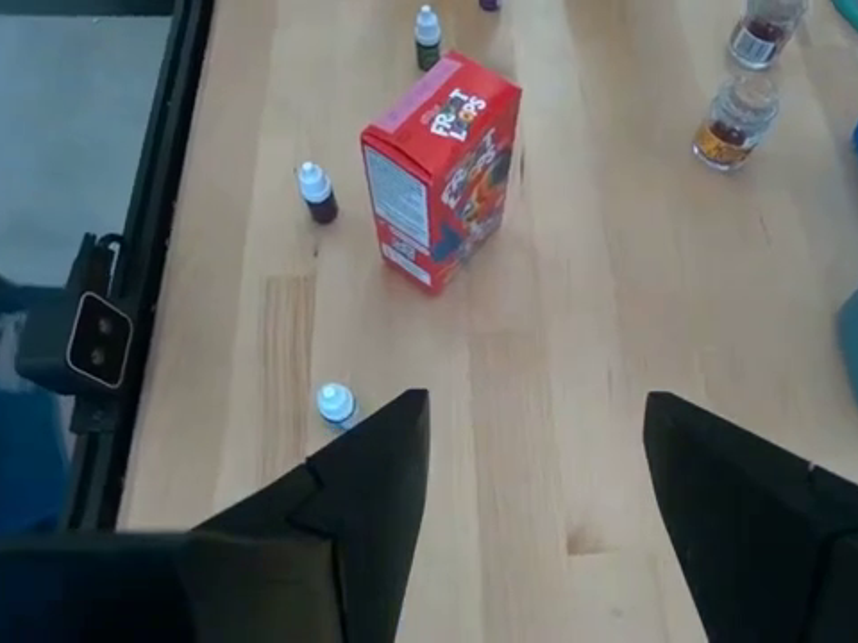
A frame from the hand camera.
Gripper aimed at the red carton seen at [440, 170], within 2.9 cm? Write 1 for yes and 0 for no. 0
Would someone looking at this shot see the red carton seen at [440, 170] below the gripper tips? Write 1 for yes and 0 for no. 0
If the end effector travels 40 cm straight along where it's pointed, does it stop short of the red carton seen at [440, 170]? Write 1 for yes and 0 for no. 0
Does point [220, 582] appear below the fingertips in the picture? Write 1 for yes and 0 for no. 1
